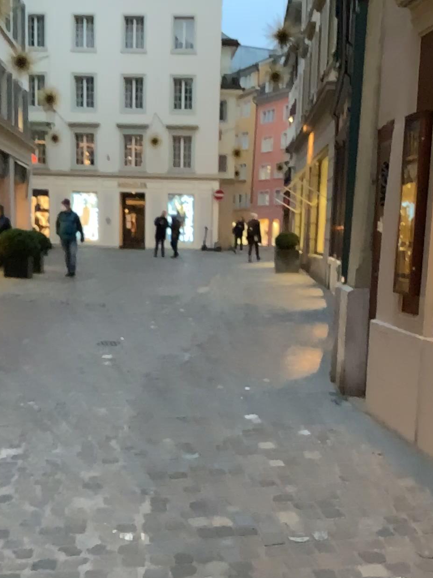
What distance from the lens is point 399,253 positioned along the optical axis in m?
4.63

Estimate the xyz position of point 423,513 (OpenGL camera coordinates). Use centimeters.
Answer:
(87, -94, -309)

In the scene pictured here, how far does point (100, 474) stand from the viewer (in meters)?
3.54

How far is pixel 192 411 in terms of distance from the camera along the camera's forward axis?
457 centimetres

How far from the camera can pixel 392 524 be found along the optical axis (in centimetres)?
299

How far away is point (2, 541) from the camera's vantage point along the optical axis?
9.26 feet

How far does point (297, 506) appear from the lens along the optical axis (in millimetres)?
3179

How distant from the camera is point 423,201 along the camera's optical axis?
4.13 metres

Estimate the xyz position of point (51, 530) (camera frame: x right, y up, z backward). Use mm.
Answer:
(-659, -967, -2923)

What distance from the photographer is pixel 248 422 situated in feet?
14.3

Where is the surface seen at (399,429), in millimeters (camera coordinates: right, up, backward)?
(1043, -800, -4222)

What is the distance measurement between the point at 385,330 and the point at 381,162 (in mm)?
1079

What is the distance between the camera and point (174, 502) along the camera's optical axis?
321cm
